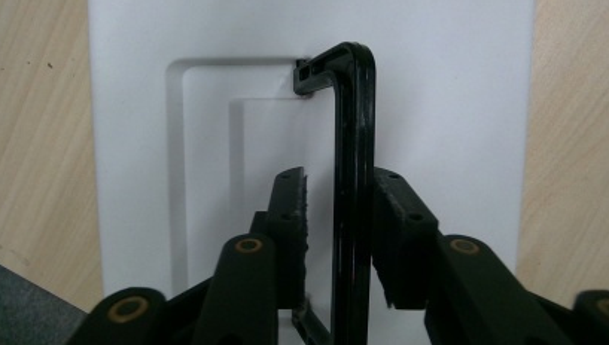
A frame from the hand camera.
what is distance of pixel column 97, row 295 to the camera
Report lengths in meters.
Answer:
0.175 m
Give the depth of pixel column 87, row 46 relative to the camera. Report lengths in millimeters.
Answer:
160 mm
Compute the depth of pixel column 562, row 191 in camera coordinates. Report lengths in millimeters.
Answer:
150 mm
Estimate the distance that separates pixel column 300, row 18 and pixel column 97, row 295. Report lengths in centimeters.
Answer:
17.6 cm
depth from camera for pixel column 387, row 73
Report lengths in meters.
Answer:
0.125 m
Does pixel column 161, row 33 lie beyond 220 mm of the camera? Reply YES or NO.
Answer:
NO
